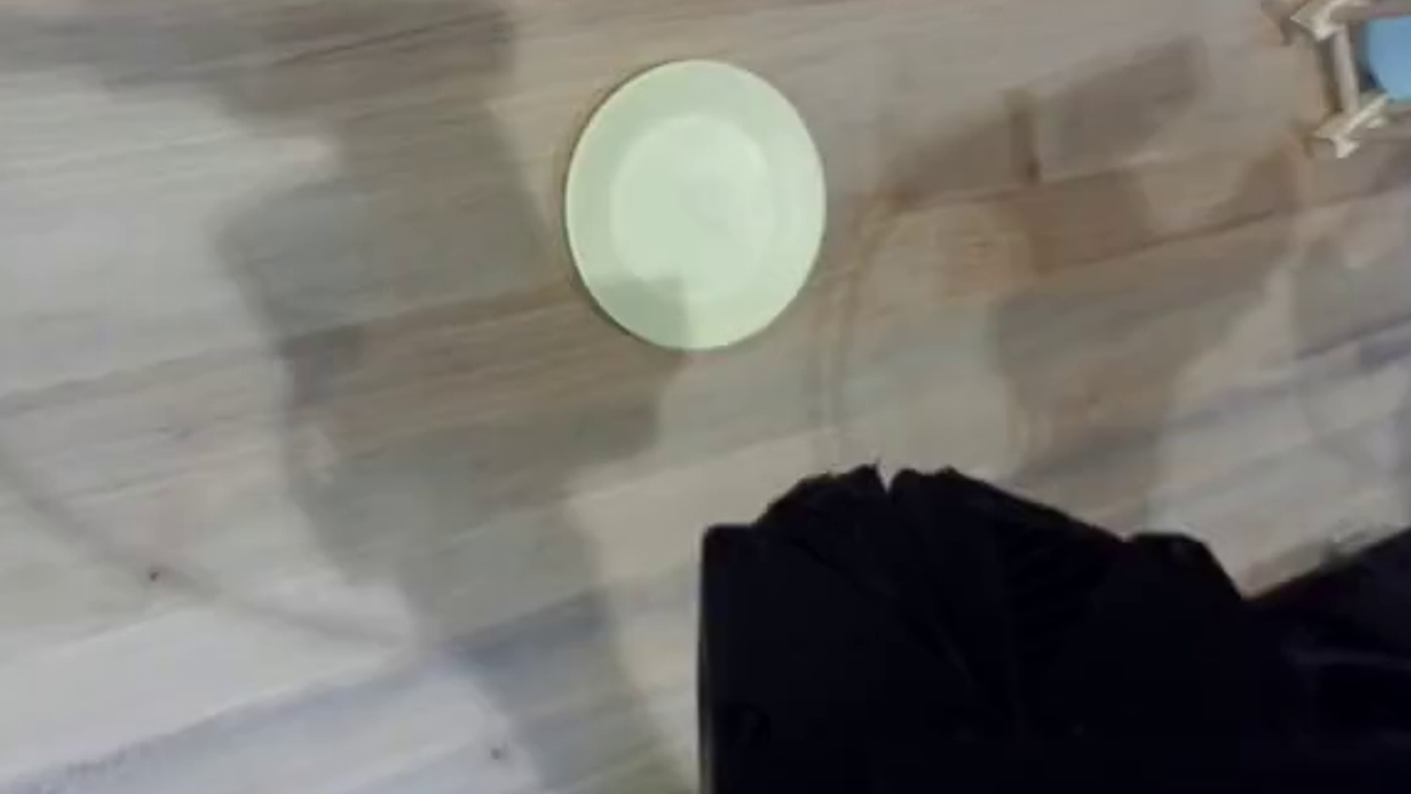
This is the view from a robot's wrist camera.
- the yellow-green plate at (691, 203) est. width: 4.5 in
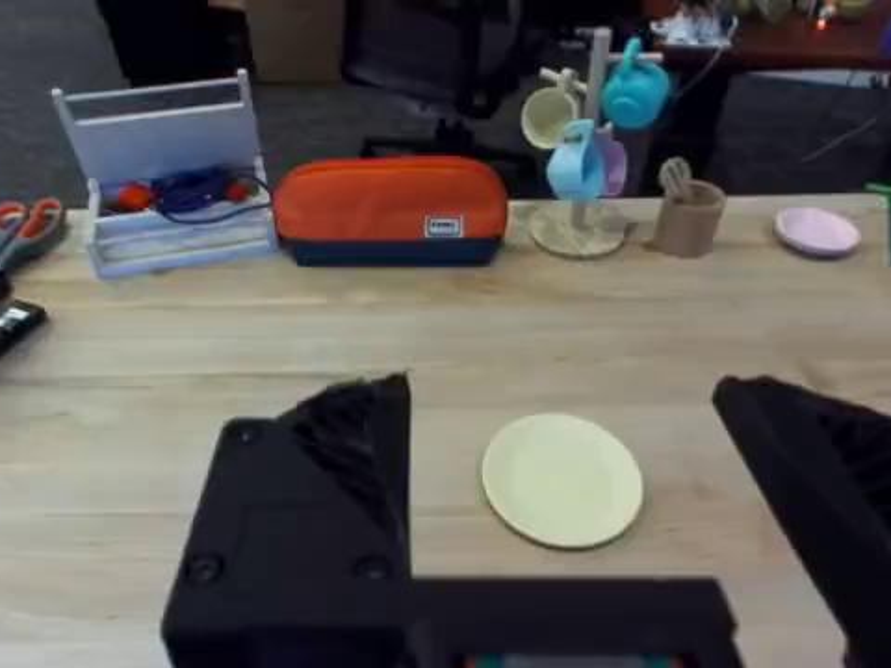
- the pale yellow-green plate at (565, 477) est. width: 4.6 in
